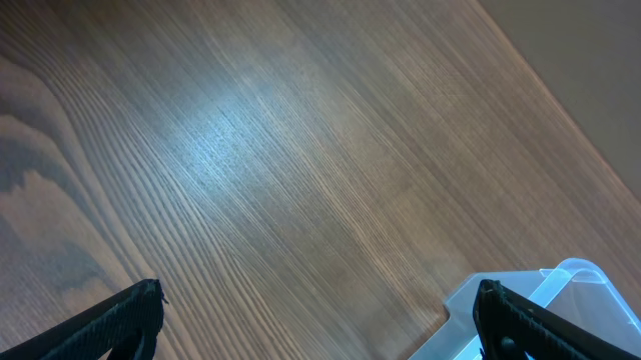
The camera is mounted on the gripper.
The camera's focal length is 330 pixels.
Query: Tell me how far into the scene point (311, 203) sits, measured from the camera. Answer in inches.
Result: about 14.7 inches
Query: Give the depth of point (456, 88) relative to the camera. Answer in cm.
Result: about 44.7 centimeters
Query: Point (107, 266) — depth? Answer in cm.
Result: about 32.2 centimeters
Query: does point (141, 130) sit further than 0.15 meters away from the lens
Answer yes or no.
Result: yes
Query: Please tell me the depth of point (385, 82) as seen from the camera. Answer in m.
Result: about 0.427 meters
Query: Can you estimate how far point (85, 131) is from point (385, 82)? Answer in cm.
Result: about 35.4 centimeters
